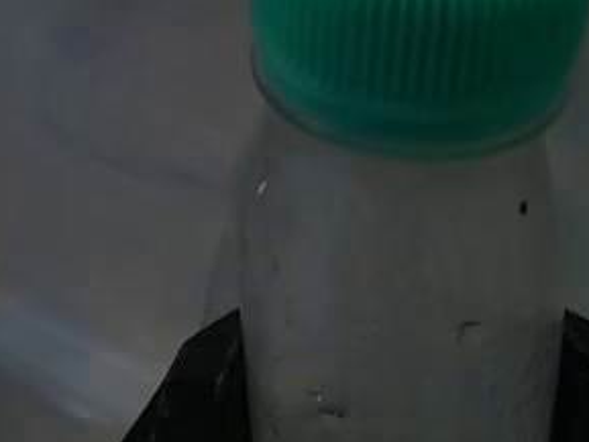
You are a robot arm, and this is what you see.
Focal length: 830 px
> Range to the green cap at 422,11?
6.4 centimeters
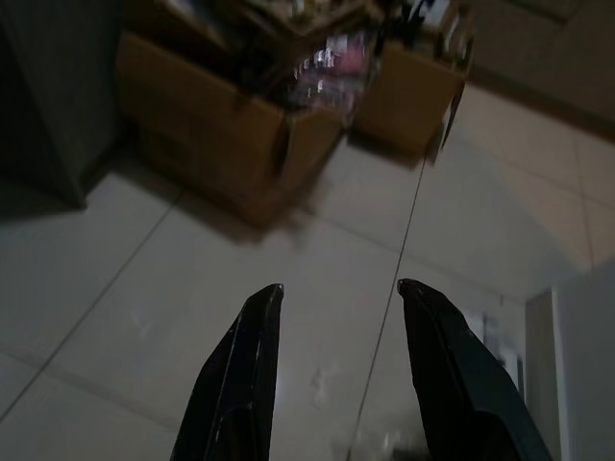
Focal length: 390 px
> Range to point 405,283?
11.9 centimeters
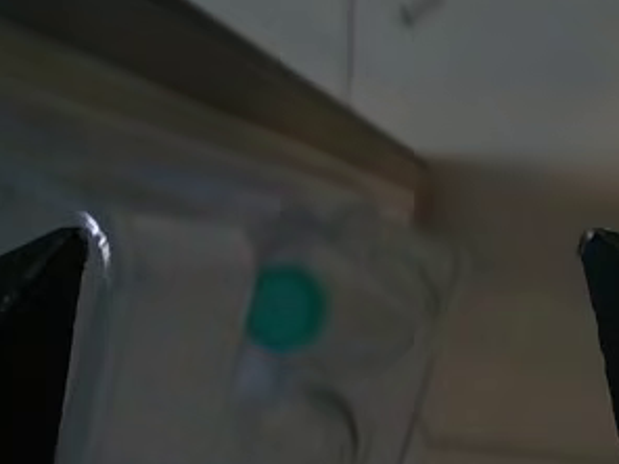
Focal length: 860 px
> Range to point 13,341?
8.7 centimeters
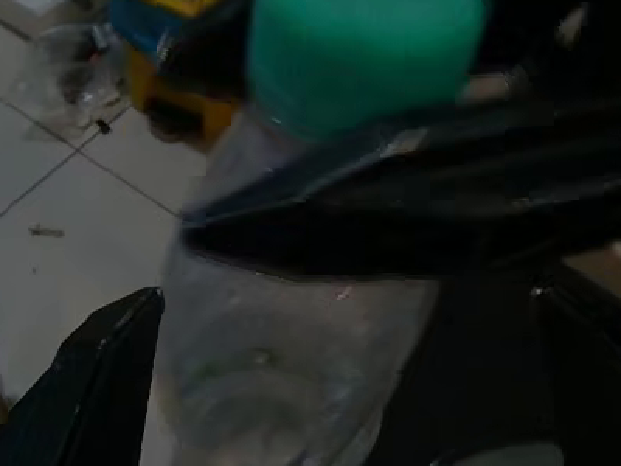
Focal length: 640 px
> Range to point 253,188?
8.4 centimeters
